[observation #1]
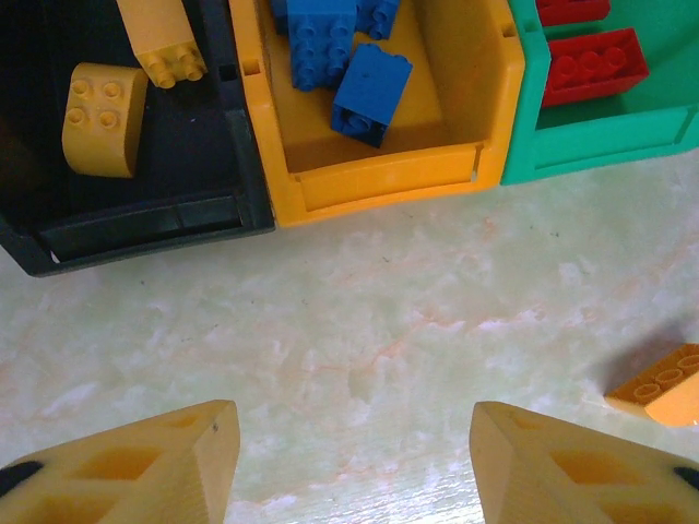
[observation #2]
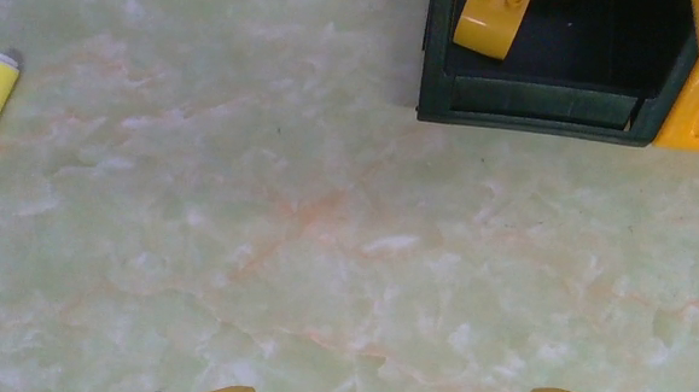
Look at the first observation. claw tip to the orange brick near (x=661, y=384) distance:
21.9 cm
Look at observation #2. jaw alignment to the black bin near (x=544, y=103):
7.3 cm to the right, 1.5 cm up
